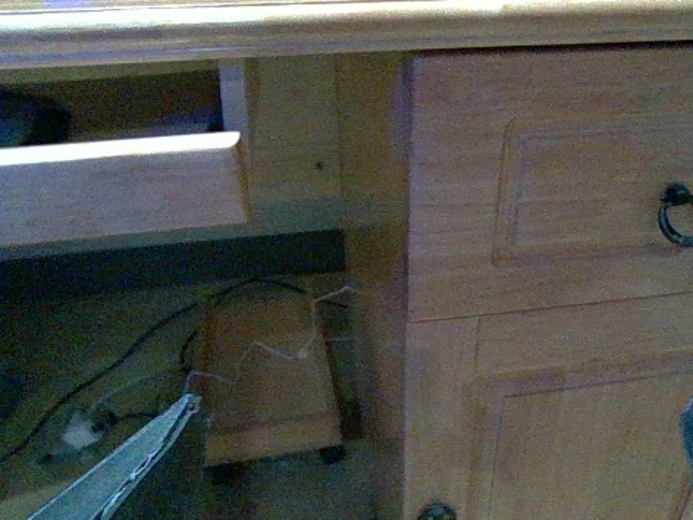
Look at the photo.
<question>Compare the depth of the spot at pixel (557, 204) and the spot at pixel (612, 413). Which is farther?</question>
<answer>the spot at pixel (612, 413)</answer>
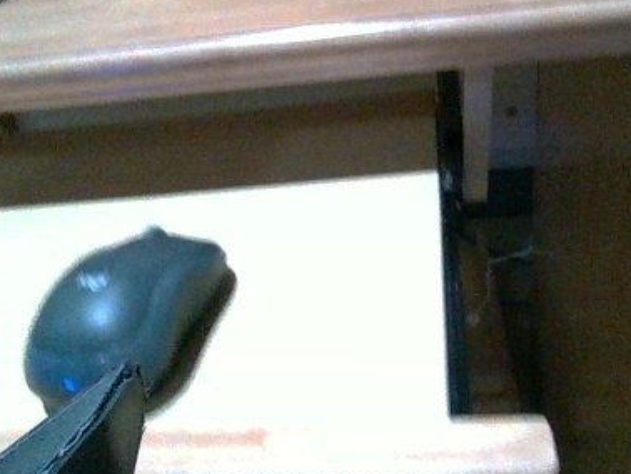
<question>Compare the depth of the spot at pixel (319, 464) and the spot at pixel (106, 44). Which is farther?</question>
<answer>the spot at pixel (106, 44)</answer>
